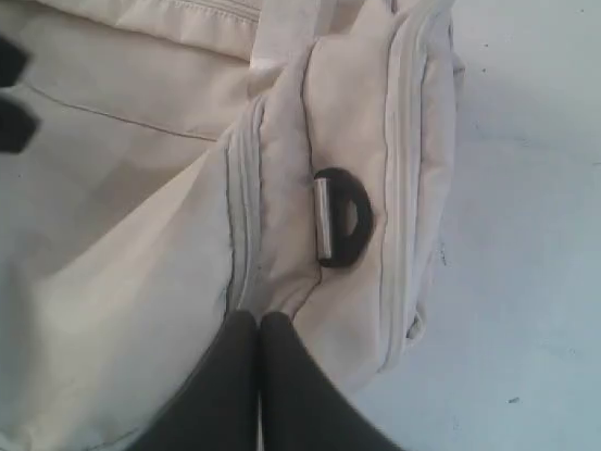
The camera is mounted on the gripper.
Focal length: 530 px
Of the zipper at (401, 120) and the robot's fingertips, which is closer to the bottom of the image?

The robot's fingertips

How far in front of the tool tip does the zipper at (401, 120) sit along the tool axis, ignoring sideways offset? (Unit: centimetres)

Around 13.1 centimetres

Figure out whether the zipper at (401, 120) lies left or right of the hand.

Right

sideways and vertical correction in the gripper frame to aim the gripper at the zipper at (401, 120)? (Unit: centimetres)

Right: 6.5 centimetres, up: 2.9 centimetres

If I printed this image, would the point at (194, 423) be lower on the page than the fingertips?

Yes

